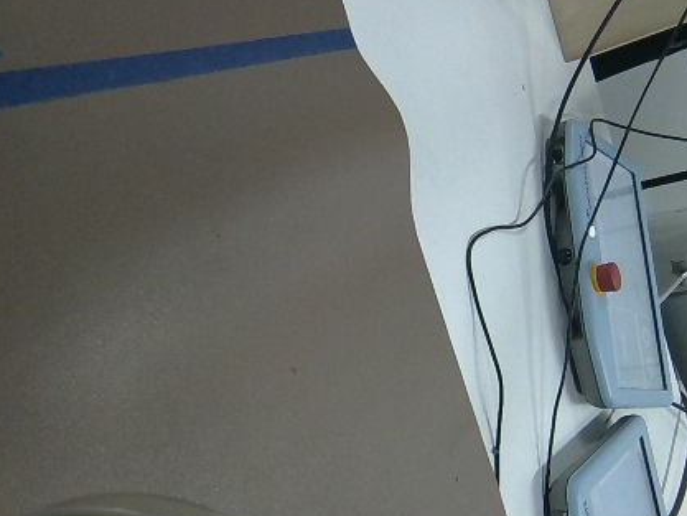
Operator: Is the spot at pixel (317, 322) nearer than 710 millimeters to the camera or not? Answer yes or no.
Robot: Yes
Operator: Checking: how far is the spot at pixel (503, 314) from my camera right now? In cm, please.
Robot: 65.2 centimeters from the camera.
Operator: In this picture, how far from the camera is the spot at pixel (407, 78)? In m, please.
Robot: Roughly 0.602 meters from the viewpoint.
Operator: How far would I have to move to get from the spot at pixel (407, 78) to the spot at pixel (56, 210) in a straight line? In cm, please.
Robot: Roughly 41.8 centimeters.
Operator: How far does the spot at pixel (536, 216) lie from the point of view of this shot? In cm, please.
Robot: I'd estimate 74.2 centimeters.
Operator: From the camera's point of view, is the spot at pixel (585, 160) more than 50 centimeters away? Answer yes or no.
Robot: Yes
